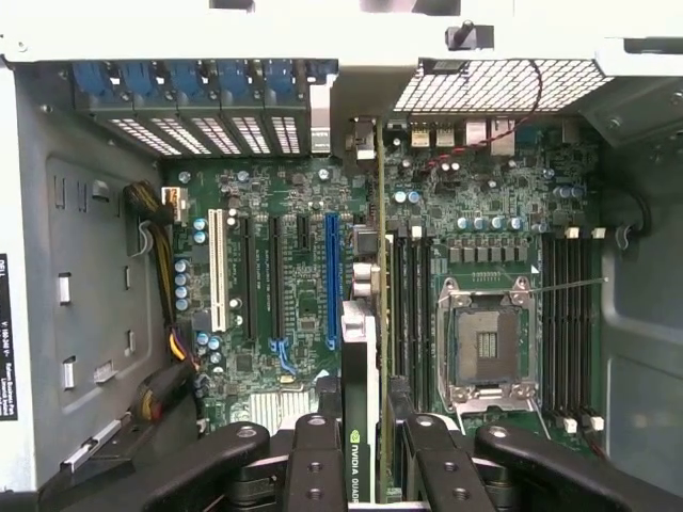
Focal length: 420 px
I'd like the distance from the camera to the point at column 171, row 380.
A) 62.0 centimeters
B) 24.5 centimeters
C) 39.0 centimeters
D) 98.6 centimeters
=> B) 24.5 centimeters
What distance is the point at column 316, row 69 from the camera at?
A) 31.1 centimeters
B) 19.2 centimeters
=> B) 19.2 centimeters
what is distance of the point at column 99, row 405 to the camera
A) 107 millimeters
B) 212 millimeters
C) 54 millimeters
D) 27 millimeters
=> B) 212 millimeters
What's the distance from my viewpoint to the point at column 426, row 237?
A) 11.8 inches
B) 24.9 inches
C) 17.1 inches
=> A) 11.8 inches
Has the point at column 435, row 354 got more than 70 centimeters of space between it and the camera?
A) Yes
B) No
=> B) No
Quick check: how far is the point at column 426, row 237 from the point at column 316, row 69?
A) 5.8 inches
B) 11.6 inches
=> A) 5.8 inches
